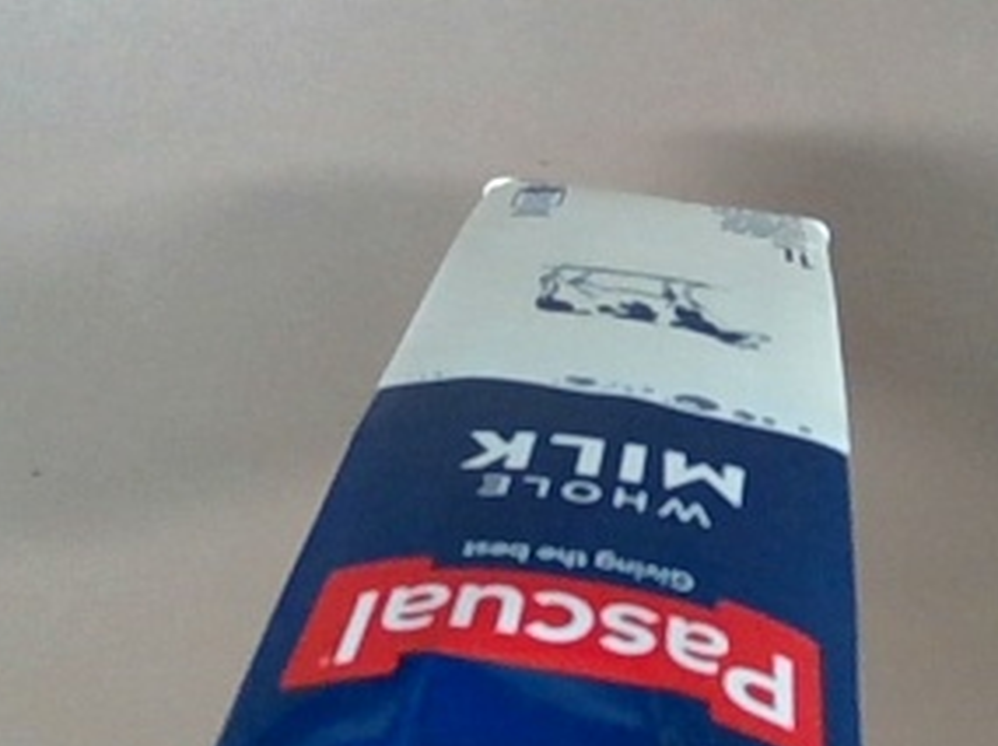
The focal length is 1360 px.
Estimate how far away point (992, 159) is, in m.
0.414
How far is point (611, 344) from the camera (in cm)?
20.5
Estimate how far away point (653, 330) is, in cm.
21.0
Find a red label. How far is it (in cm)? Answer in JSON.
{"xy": [737, 660], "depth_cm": 14.5}
